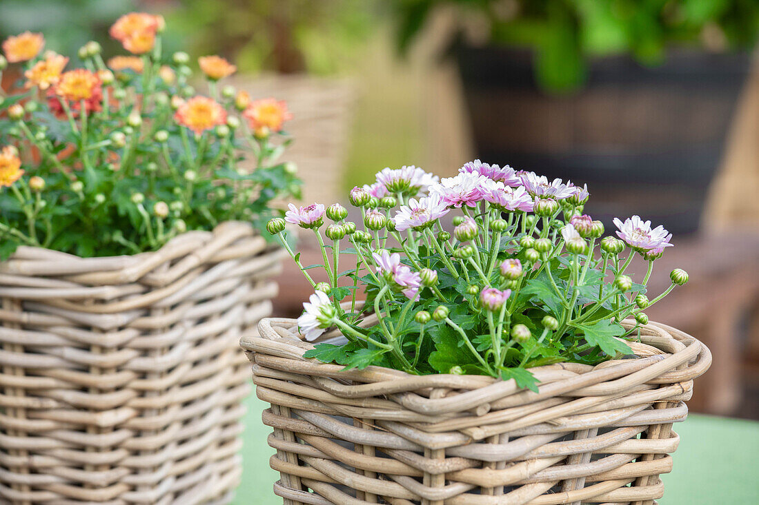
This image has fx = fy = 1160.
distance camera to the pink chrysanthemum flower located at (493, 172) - 622 mm
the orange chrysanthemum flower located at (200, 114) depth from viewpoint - 793 mm
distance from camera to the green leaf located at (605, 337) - 576 mm
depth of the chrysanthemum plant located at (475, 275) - 631 mm
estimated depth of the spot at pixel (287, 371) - 591 mm
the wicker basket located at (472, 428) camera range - 547 mm
